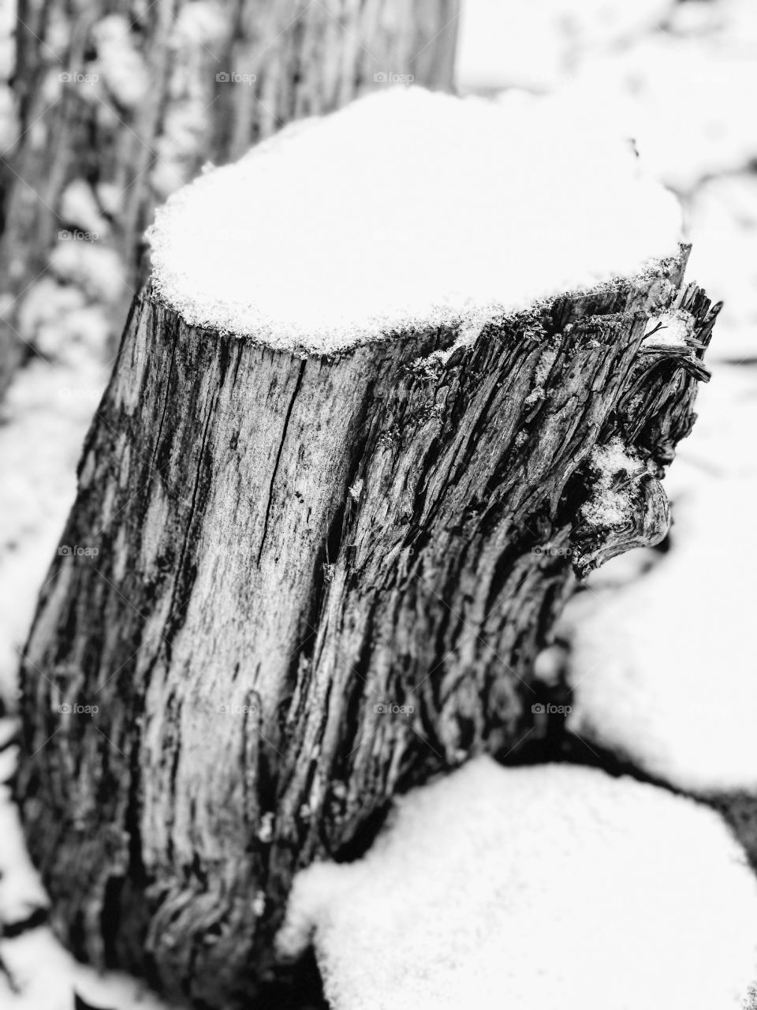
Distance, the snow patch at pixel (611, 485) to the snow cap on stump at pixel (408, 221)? 13.0 cm
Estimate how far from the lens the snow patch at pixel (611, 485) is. 44.8 cm
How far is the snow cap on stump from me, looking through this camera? 42.2 cm
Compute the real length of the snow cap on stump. 19.4 cm
